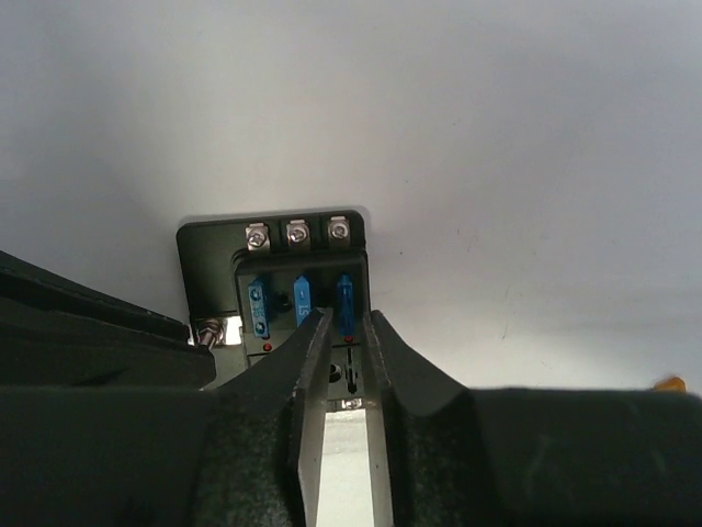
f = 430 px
Question: What distance is the spot at pixel (x=350, y=163) from the camera at? No need to be exact. Answer in a sentence.
Answer: The depth of the spot at pixel (x=350, y=163) is 16 cm.

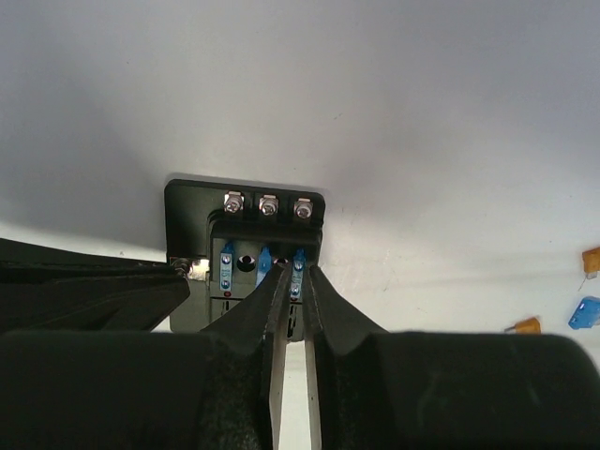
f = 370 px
Question: What distance is the spot at pixel (x=216, y=91) from the camera at? No need to be exact. Answer in a sentence.
Answer: The depth of the spot at pixel (x=216, y=91) is 14 cm.

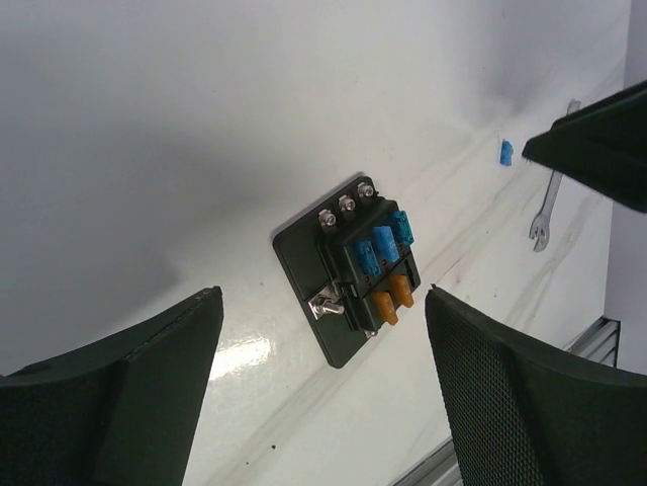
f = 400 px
Question: What distance is the spot at pixel (x=163, y=96) from the camera at? No need to be exact. Answer in a sentence.
Answer: The depth of the spot at pixel (x=163, y=96) is 14 cm.

